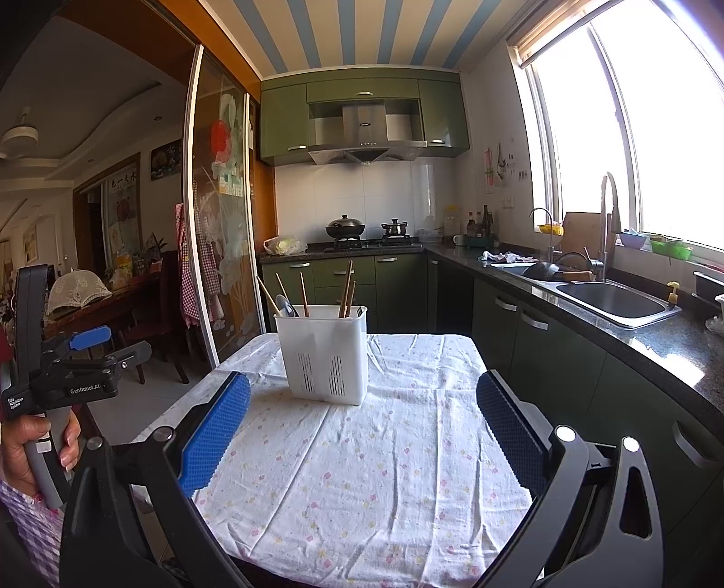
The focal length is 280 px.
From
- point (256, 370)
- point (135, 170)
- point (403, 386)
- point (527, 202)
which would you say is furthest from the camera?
point (135, 170)

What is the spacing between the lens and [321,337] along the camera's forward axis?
417mm

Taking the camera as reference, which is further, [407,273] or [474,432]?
[407,273]

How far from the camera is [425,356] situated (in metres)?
0.60

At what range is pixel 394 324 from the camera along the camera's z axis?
7.239 ft

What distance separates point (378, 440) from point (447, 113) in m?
2.44

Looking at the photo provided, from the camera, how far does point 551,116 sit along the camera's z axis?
3.638 ft

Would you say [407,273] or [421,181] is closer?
[407,273]

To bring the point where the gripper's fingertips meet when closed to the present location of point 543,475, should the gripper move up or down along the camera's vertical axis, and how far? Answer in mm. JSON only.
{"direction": "down", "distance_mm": 18}

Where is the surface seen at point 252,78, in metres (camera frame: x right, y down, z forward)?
(-0.854, -1.761, 1.590)

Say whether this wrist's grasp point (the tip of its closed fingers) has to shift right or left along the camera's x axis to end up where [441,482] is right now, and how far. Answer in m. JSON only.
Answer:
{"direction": "right", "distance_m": 0.097}

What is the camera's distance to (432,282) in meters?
1.96

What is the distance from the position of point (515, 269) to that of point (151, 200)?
3489 millimetres

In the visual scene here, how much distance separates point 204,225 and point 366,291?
126.1 cm

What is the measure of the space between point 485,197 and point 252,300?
6.480 feet

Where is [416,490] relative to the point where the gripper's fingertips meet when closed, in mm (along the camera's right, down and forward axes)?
(66, 187, 135)

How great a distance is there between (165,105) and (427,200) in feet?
9.54

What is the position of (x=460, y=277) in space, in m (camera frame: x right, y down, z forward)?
(0.516, -0.111, 1.354)

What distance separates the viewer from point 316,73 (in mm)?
1767

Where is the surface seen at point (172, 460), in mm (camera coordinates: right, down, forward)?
(-59, 51, 62)

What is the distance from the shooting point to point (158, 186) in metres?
2.35

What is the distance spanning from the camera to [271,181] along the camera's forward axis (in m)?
2.34

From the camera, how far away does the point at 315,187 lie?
7.960 ft

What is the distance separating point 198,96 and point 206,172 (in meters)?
0.46

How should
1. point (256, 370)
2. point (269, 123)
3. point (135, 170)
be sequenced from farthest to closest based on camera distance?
point (135, 170), point (269, 123), point (256, 370)

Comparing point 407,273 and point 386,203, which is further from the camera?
point 386,203

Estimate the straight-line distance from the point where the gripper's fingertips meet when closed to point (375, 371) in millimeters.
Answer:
436
